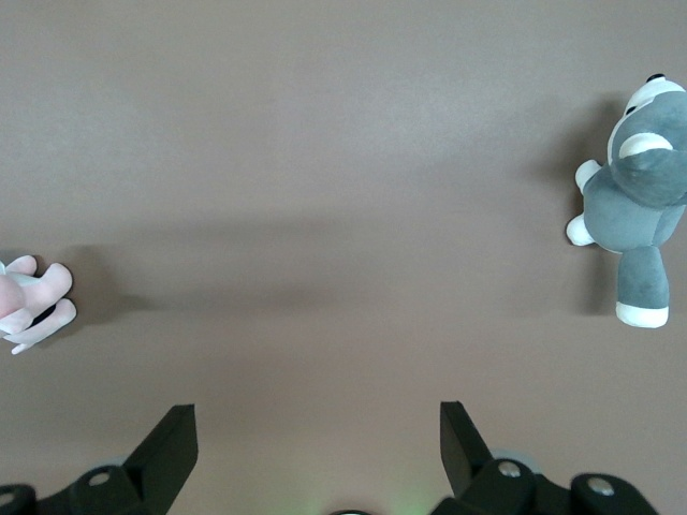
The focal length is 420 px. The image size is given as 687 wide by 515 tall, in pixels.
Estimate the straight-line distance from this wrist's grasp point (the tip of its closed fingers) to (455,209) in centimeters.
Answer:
45.1

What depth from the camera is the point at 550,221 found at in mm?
563

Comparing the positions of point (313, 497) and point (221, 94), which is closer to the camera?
point (221, 94)

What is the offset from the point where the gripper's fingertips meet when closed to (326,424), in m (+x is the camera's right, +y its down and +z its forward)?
(-0.019, 0.198, 0.482)

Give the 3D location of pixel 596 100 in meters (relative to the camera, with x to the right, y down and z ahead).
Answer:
(0.320, -0.203, 0.526)

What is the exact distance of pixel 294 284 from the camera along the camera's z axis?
1.964 feet

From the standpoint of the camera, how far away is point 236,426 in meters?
0.65

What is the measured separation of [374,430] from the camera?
645 millimetres

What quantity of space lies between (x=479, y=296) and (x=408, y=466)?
11.72 inches

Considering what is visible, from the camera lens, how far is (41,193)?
0.58 metres

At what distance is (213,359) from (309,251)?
22.7 cm

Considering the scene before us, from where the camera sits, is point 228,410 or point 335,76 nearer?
point 335,76

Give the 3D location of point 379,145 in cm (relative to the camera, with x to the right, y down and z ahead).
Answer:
(4.4, -15.1, 55.1)

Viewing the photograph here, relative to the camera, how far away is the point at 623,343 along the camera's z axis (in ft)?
1.96

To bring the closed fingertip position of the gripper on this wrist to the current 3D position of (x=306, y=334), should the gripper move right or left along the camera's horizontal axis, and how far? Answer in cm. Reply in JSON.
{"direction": "left", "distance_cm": 4.8}

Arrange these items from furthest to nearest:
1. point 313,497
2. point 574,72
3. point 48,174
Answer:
1. point 313,497
2. point 48,174
3. point 574,72

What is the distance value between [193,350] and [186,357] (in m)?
0.02

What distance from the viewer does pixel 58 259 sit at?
1.982ft

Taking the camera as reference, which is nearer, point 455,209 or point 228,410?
point 455,209

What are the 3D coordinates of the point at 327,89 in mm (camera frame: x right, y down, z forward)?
(-24, -221, 538)

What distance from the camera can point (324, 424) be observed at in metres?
0.65

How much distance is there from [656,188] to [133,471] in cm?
49.5

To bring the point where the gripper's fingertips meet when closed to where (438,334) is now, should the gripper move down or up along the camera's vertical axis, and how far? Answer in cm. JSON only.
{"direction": "down", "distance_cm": 5.0}

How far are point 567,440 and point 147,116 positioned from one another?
2.536ft

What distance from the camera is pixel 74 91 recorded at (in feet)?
1.81

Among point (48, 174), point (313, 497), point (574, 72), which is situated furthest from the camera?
point (313, 497)

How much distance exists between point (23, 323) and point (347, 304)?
406 mm
